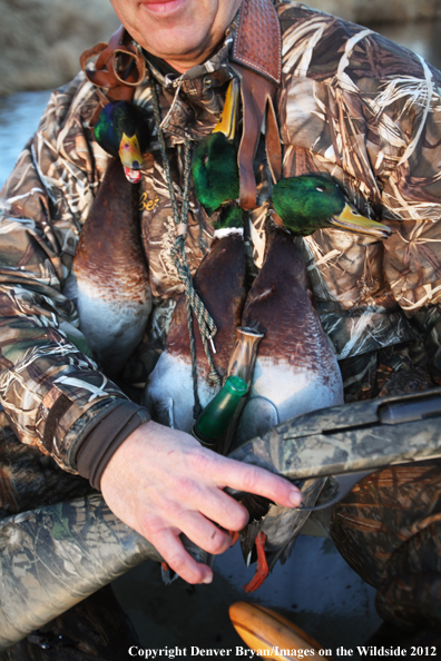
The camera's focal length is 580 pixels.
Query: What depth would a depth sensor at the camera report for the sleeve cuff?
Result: 52.2 cm.
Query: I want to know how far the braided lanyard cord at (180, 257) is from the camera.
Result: 63.9 cm.
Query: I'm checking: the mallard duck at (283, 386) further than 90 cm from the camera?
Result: No.
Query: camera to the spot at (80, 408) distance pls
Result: 53.6 cm.
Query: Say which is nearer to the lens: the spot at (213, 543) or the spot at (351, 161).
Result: The spot at (213, 543).
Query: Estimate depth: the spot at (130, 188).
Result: 68.2 cm.
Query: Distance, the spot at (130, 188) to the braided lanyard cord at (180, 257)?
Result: 11.4 cm.
